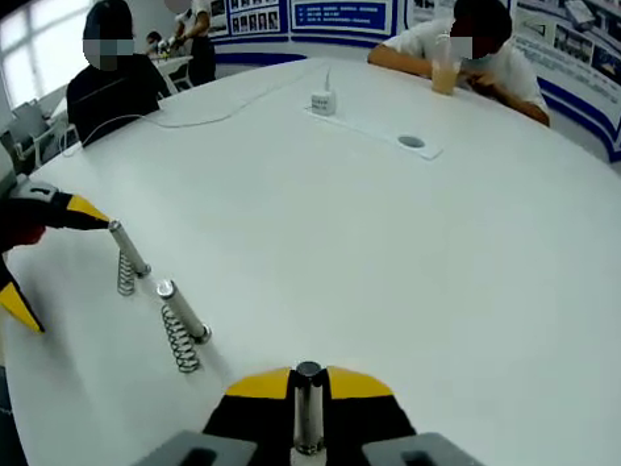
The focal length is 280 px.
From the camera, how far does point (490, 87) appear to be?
0.69m

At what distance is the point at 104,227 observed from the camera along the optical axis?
190mm

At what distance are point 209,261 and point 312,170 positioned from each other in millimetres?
165

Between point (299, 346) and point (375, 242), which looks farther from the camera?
point (375, 242)

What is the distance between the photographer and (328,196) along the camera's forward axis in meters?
0.28

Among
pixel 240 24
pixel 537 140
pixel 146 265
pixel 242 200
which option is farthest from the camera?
pixel 240 24

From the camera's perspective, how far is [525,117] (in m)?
0.59

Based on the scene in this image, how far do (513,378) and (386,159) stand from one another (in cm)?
28.8

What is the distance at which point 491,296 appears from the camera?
18.8 centimetres

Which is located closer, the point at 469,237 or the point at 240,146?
the point at 469,237

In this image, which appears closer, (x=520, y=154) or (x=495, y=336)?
(x=495, y=336)

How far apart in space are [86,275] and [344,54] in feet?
8.64

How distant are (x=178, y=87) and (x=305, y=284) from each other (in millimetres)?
2377

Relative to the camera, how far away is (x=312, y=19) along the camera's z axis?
2.10 metres

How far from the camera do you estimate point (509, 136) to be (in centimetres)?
45.0

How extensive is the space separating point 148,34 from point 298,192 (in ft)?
14.12

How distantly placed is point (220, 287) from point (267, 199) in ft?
0.37

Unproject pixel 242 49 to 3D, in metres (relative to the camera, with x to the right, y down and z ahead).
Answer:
(-0.892, -2.434, 3.006)

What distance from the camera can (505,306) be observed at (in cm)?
18.1

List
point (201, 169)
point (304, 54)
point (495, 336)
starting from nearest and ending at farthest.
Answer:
point (495, 336)
point (201, 169)
point (304, 54)

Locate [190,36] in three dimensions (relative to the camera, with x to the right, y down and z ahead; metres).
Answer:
(-0.993, -1.636, 1.707)

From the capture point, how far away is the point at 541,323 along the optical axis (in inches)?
6.44

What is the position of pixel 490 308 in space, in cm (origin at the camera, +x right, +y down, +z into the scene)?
(14.3, 6.0, 18.1)
